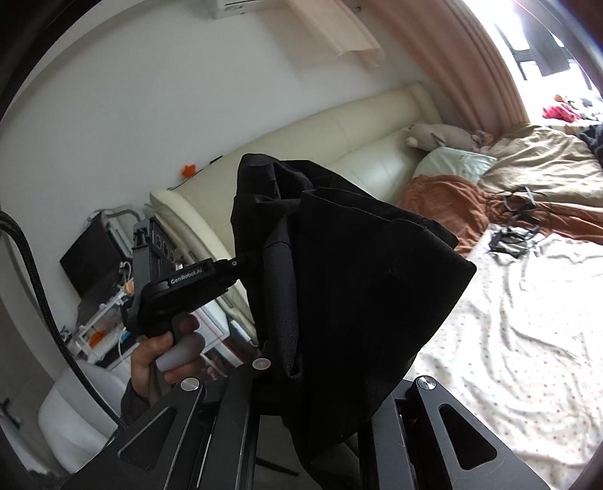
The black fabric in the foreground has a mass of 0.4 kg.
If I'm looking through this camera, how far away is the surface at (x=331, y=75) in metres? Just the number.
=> 1.038
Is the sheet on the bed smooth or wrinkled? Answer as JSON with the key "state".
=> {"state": "wrinkled"}
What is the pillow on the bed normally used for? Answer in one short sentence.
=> It is used to support the head while resting or sleeping.
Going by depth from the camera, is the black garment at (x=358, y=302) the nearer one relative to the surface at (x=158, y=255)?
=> Yes.
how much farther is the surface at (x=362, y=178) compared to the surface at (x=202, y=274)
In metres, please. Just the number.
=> 0.807
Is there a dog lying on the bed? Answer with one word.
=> No
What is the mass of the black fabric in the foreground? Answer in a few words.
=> 0.4 kg
